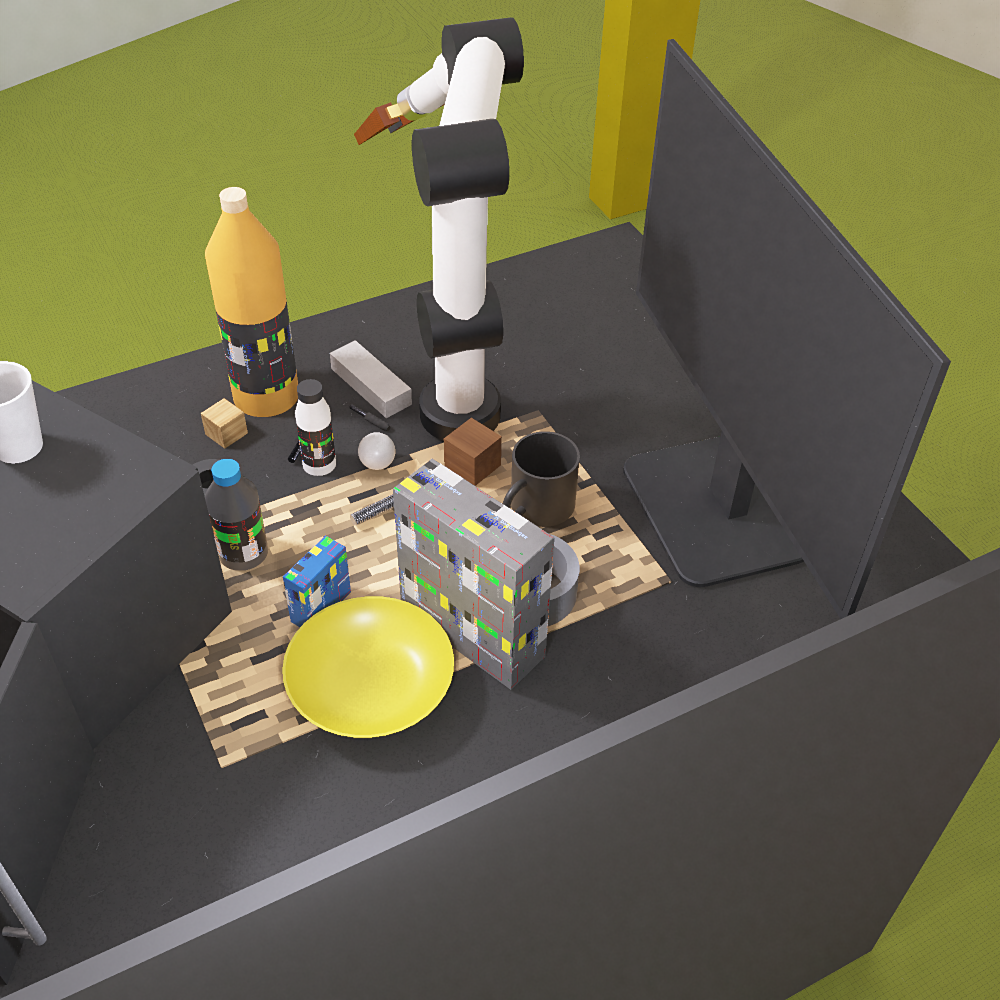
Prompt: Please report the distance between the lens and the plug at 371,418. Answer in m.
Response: approx. 1.6 meters

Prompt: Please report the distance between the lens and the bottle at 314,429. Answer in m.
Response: approx. 1.5 meters

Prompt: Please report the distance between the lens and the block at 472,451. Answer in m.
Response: approx. 1.5 meters

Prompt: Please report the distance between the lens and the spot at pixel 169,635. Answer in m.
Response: approx. 1.3 meters

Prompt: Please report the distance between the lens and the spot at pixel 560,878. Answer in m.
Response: approx. 1.1 meters

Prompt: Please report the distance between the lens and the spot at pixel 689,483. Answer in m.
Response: approx. 1.5 meters

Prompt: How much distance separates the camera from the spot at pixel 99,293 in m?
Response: approx. 3.2 meters

